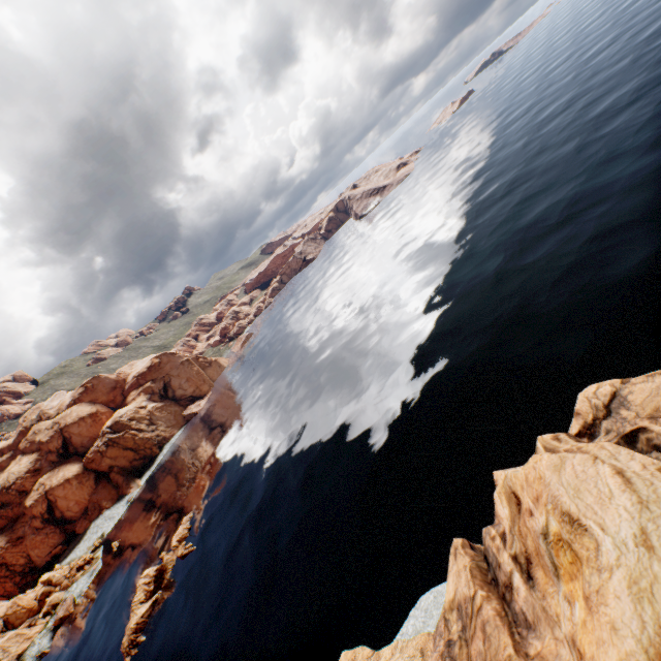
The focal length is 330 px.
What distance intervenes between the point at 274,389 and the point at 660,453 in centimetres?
6302

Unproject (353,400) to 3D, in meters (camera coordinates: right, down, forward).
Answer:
(3.09, 9.27, 43.94)

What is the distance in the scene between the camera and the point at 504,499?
1048 cm

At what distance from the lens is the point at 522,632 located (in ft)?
24.6

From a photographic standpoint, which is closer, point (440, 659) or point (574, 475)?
point (574, 475)

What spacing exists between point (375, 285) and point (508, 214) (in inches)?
1077

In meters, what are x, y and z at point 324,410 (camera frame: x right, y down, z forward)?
(-0.81, 11.46, 47.31)

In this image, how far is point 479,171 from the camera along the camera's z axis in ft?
247

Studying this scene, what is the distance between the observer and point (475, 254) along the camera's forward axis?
161ft

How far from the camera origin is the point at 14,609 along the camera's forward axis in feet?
195

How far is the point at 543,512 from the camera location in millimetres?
7566

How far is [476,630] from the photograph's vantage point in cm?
866

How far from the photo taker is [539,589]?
24.7 ft

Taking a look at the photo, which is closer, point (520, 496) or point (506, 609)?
point (506, 609)

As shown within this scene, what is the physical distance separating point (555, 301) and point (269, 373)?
5964 centimetres

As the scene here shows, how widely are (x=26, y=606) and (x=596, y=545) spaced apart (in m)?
93.6

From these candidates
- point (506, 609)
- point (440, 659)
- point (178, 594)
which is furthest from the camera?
point (178, 594)

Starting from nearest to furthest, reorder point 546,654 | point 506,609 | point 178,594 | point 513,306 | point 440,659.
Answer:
point 546,654
point 506,609
point 440,659
point 513,306
point 178,594

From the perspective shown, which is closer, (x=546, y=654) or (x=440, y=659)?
(x=546, y=654)

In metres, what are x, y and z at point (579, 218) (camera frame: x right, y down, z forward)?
(28.75, -12.92, 38.09)

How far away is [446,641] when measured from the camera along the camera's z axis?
10000 millimetres

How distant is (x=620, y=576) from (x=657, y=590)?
0.48 metres

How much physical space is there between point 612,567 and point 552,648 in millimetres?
2609
